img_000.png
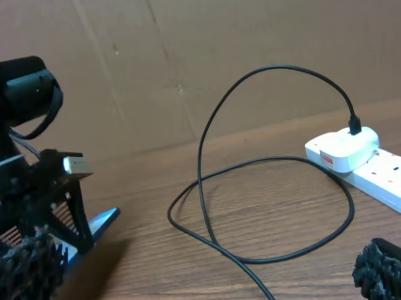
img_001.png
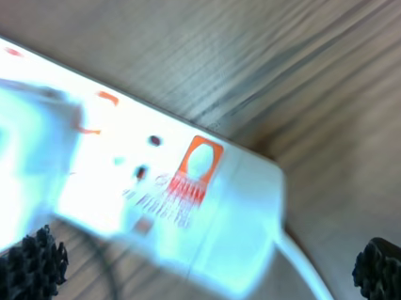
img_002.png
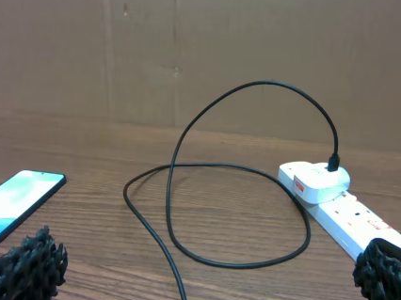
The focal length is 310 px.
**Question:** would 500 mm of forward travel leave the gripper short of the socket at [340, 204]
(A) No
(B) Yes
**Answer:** A

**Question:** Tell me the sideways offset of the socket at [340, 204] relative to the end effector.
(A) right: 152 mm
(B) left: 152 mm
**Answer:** A

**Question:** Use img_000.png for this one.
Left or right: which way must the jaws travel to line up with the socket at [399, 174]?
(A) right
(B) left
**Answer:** A

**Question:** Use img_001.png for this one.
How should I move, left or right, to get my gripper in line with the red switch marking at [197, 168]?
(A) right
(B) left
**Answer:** B

